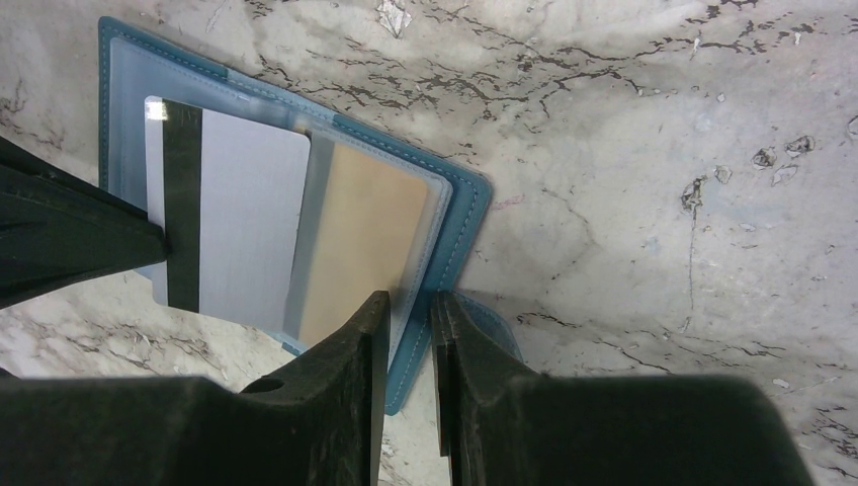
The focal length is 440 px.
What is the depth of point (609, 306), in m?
0.132
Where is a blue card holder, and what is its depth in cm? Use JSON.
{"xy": [284, 110], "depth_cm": 15.2}
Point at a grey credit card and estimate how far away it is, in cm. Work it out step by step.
Pixel: (225, 161)
Opposite edges: (148, 204), (297, 226)
Size in the image = √((297 - 148)² + (226 - 204)²) = 151 px
True size ≈ 5.5 cm
Distance from the camera = focal length × true size / size in the image = 440 × 5.5 / 151 = 16.0 cm
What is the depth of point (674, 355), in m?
0.129
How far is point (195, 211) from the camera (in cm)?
15.8
